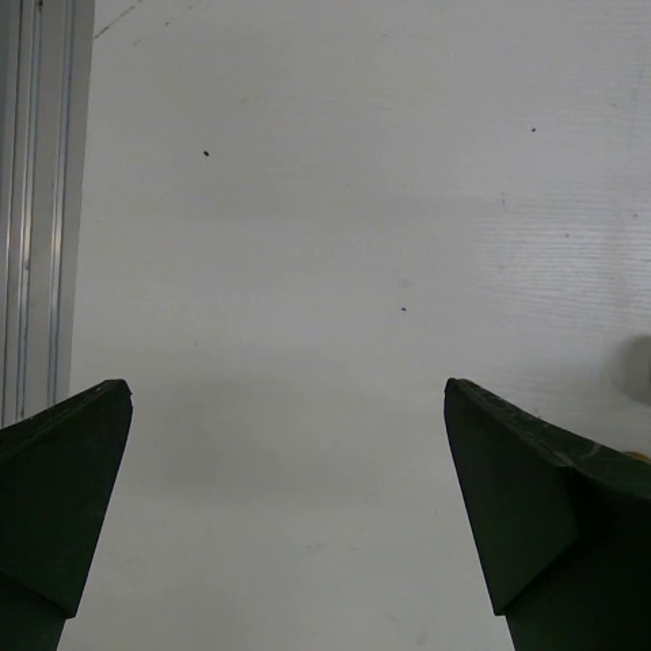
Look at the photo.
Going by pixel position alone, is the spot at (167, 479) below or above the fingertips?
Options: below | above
below
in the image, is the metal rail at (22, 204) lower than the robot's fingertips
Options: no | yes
no
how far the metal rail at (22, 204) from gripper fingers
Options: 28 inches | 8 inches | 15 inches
15 inches
